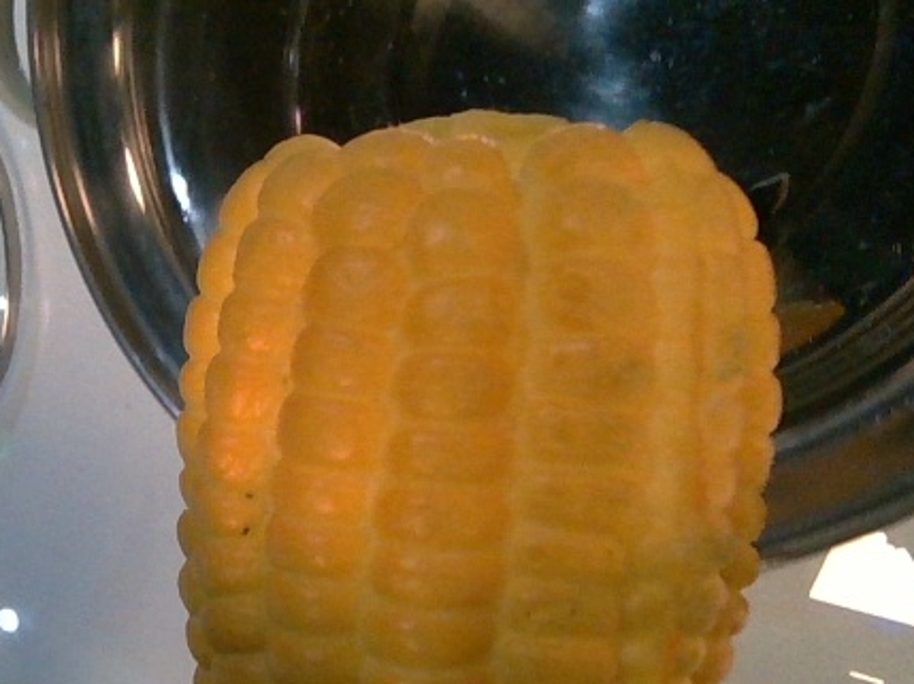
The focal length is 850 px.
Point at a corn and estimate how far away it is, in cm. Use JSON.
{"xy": [480, 414], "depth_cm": 6.2}
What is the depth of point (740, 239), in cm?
6.8
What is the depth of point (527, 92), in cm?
26.5
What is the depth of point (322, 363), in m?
0.065
